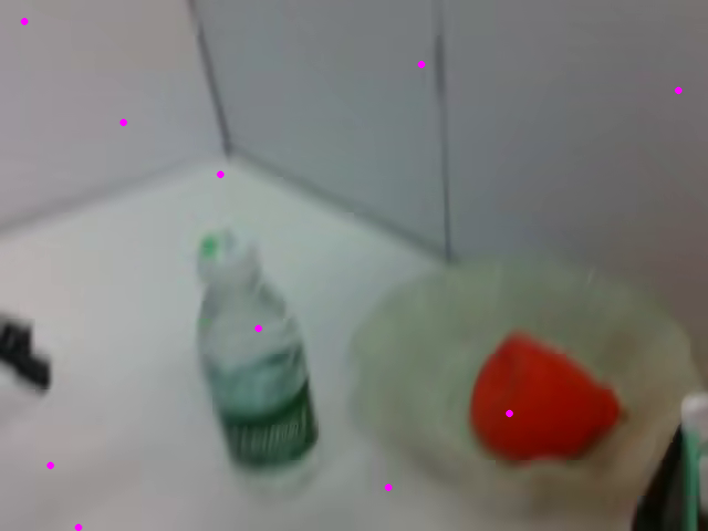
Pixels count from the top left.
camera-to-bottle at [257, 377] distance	38.6 cm
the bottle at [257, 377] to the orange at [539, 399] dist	16.7 cm
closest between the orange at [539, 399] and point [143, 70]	the orange at [539, 399]
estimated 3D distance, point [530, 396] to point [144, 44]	62.2 cm
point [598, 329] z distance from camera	47.5 cm
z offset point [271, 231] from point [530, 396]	35.9 cm
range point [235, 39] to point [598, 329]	50.1 cm
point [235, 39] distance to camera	74.3 cm
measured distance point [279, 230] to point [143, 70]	25.3 cm
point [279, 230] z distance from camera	76.1 cm
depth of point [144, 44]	78.7 cm
